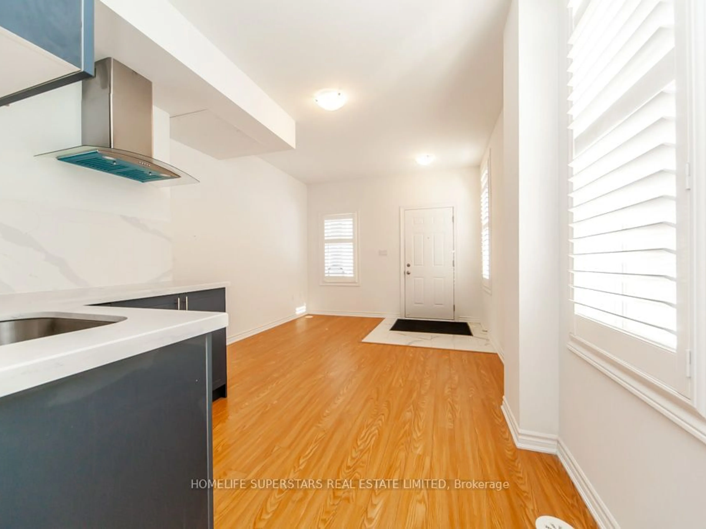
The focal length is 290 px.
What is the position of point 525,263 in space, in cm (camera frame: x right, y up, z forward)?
(96, 0, 165)

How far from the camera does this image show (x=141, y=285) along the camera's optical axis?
2204mm

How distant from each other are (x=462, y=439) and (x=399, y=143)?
3.46 m

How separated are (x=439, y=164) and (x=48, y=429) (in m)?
5.17

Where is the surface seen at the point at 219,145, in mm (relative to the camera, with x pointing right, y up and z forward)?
(-1439, 1281, 3134)

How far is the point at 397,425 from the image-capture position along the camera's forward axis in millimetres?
1896

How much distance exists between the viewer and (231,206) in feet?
12.4

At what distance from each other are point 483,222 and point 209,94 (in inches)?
150

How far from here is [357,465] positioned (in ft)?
4.98

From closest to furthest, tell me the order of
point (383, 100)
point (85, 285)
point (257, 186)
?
1. point (85, 285)
2. point (383, 100)
3. point (257, 186)

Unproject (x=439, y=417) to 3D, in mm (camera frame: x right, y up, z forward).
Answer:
(579, -1035, 1990)

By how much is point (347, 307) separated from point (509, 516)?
4497mm

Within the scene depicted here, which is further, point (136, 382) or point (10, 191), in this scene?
point (10, 191)

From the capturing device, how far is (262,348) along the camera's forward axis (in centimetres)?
350

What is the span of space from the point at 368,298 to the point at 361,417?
11.8ft

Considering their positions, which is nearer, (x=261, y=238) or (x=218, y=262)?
(x=218, y=262)

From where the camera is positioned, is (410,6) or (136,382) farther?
(410,6)

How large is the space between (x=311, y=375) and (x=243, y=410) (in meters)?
0.75

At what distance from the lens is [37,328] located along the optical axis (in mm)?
1008

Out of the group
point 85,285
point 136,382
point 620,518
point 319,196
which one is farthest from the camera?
point 319,196

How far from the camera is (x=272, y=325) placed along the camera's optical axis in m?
4.61

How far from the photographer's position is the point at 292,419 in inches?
76.8

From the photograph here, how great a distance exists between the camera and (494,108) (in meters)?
3.09
